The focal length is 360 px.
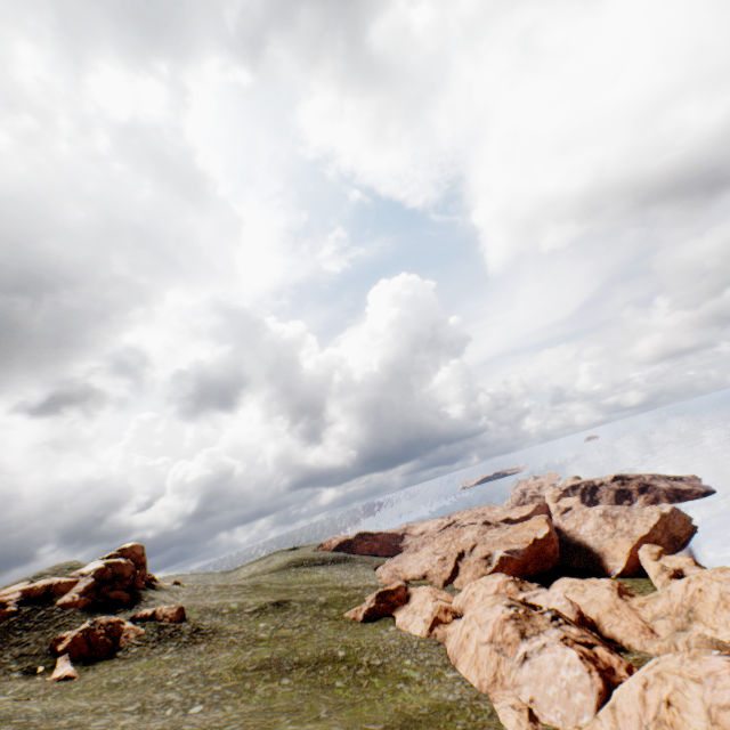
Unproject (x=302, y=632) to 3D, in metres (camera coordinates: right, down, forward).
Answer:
(-7.89, 33.96, 46.34)

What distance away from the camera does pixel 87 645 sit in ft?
126

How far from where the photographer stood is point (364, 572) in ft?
262

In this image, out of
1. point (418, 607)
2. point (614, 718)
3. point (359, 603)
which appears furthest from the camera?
point (359, 603)

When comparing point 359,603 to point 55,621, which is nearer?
point 55,621

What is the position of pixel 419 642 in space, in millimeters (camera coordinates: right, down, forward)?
(6225, 31912, 41938)

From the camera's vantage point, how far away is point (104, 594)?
46.9 metres

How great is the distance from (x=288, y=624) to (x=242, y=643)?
26.6 feet

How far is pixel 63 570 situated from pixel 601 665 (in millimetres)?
63500

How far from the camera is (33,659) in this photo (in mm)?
36688

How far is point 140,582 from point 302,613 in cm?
2402

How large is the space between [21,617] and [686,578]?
77716 millimetres

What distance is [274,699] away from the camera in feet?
99.2

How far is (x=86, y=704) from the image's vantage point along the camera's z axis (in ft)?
92.9

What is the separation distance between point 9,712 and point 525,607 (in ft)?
138

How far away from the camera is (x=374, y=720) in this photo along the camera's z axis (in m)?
26.2

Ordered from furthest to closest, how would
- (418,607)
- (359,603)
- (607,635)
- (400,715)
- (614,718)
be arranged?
1. (359,603)
2. (418,607)
3. (607,635)
4. (400,715)
5. (614,718)

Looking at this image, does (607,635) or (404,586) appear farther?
(404,586)

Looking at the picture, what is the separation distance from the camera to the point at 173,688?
1262 inches

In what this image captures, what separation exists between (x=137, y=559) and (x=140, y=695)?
3631 centimetres

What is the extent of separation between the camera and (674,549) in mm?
70688

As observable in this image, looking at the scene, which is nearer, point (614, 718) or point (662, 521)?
point (614, 718)

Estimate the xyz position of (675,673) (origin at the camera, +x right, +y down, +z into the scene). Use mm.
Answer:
(19253, 19112, 22609)
